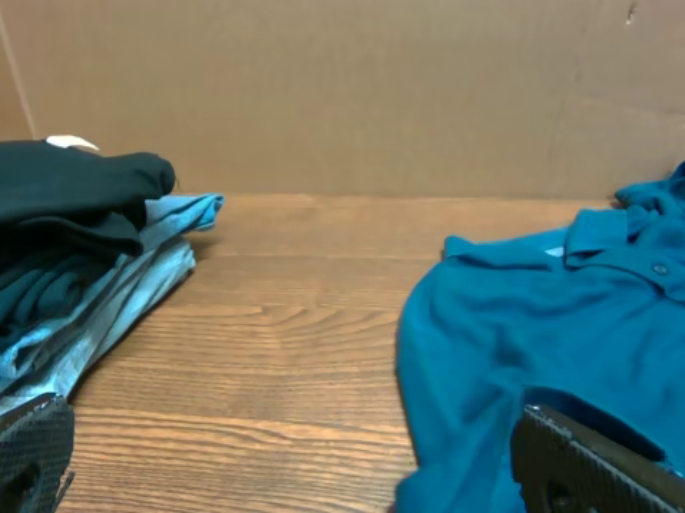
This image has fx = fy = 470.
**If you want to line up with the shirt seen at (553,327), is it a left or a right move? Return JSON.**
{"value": "right"}

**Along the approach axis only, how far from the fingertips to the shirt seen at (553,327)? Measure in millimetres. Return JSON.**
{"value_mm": 233}

